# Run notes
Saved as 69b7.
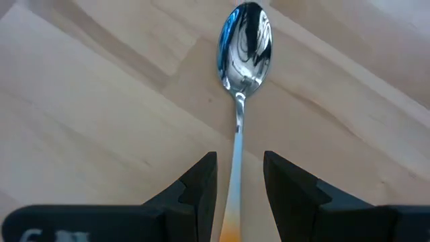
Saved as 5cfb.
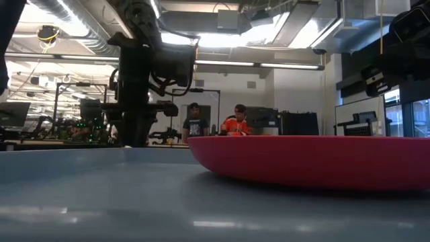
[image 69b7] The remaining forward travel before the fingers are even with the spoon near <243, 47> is 4 centimeters.
